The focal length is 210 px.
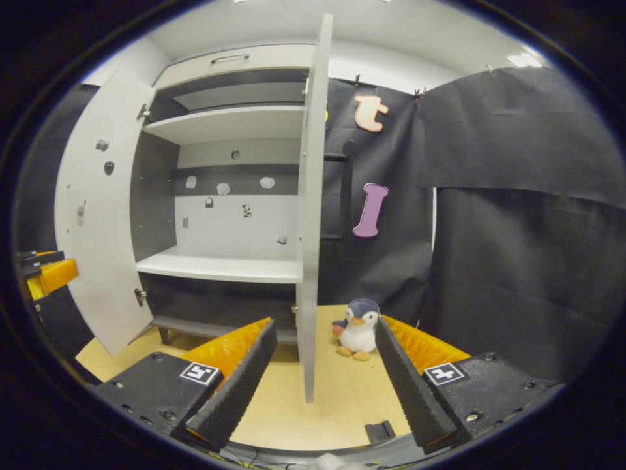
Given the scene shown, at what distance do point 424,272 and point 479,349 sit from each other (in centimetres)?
57.5

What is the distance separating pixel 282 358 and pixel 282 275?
1.085 feet

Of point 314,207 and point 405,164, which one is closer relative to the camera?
point 314,207

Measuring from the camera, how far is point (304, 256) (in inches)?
8.31

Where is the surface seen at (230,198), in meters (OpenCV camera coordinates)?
(-0.285, -0.144, 0.670)

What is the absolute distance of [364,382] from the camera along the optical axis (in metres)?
0.45

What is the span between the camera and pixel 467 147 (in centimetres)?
66.1

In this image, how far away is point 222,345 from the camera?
9.8 cm

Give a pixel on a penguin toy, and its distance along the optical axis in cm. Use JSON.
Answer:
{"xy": [357, 329], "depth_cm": 55.4}

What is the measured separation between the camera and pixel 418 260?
3.278 ft

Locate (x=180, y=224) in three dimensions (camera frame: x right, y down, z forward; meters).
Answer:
(-0.498, -0.048, 0.671)

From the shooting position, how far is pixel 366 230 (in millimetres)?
973

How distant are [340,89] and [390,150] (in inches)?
18.91

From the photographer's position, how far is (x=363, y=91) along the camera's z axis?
0.87 m

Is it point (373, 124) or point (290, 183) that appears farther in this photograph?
point (373, 124)

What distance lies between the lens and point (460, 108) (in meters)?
0.64

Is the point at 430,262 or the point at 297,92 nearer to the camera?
the point at 297,92

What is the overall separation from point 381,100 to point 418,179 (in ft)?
1.80
